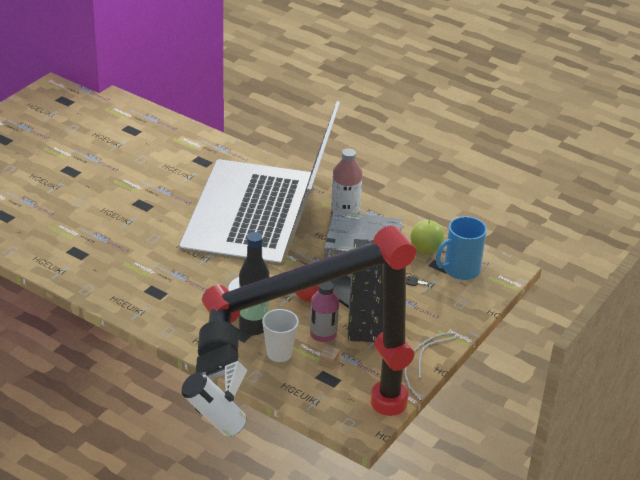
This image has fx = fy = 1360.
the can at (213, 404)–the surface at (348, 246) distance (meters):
0.67
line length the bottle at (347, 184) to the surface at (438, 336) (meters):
0.43
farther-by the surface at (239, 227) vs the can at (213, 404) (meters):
0.67
